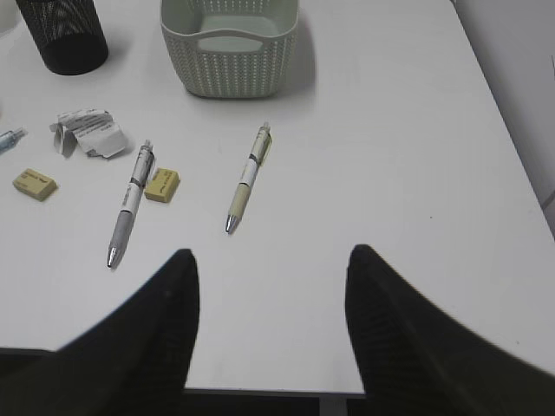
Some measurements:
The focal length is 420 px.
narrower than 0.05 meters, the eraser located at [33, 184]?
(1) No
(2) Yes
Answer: 2
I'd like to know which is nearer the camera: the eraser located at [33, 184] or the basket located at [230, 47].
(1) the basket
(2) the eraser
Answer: 2
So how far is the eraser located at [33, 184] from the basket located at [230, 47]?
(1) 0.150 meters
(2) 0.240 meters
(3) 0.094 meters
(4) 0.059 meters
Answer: 2
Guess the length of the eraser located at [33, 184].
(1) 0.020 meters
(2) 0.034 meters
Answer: 2
